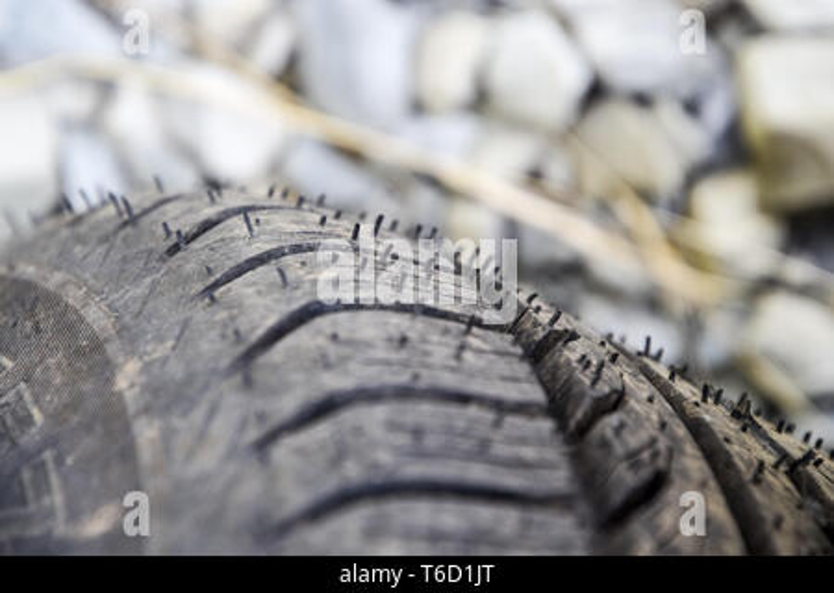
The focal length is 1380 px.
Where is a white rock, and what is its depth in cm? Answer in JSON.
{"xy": [636, 149], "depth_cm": 52.3}
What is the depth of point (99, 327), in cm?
30.6
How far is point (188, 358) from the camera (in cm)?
28.9
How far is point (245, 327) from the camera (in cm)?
29.1
